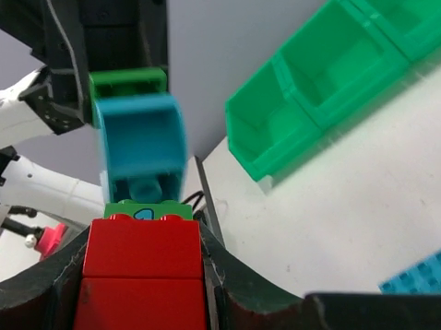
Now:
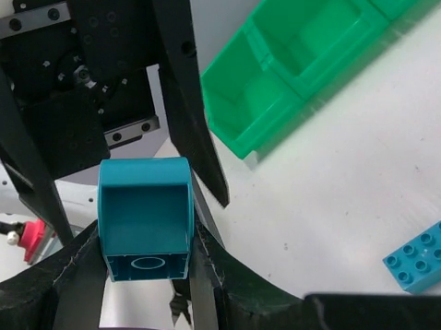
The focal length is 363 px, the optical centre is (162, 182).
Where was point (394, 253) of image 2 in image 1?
[391, 279]
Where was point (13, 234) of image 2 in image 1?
[31, 237]
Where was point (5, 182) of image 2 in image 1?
[30, 175]
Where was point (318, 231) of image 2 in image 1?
[321, 256]
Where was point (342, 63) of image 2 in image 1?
[362, 98]
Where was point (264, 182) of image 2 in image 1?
[276, 205]
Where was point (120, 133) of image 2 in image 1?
moved
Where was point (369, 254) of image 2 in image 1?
[368, 280]
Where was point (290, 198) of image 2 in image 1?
[298, 223]
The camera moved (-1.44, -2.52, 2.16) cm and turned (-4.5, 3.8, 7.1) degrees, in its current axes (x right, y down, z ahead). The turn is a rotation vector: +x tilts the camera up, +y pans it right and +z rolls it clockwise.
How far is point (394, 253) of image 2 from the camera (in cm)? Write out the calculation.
Match in image 1: (391, 279)
Lens distortion: small
With the camera's turn undone = (391, 279) rotated by (4.5, -3.8, -7.1) degrees = (364, 220)
Shift in y = 220 − 253 = -33 px
Pixels from centre = 220 − 182 = 38 px
Depth = (focal length × move down − pixels from centre × move ahead) / shift = (363 × (-2.52) − 38 × 2.16) / (-33) = (-914.76 − 82.08) / (-33) = -996.84 / (-33) = 30.2 cm
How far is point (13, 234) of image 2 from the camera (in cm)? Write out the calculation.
Match in image 1: (31, 237)
Lens distortion: small
With the camera's turn undone = (31, 237) rotated by (4.5, -3.8, -7.1) degrees = (11, 227)
Shift in y = 227 − 234 = -7 px, too small to triangulate
Depth by eye ≈ 142.8 cm
